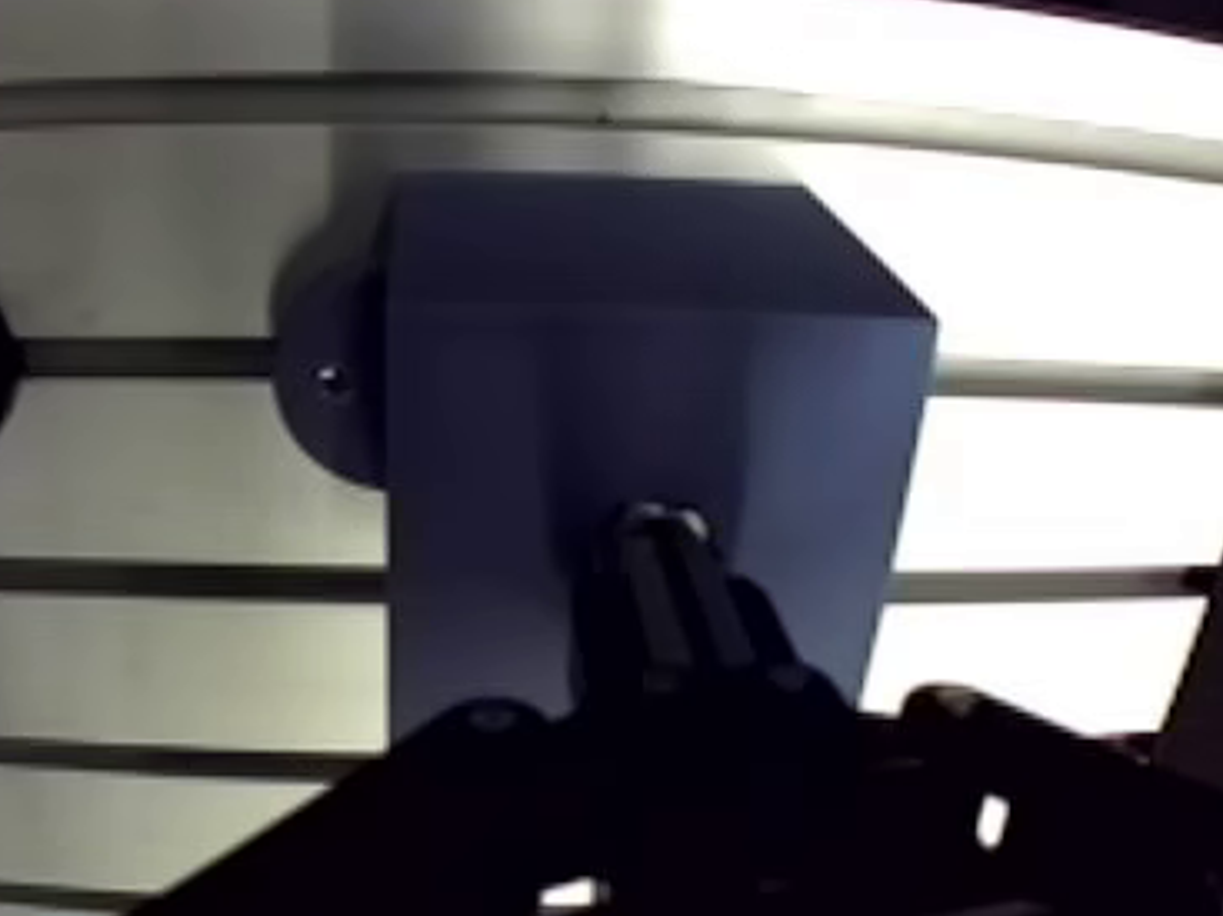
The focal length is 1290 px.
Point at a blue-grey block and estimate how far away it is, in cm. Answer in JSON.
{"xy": [658, 348], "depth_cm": 16.4}
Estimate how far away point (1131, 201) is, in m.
0.22
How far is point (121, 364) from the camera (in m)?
0.25
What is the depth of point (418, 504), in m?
0.17
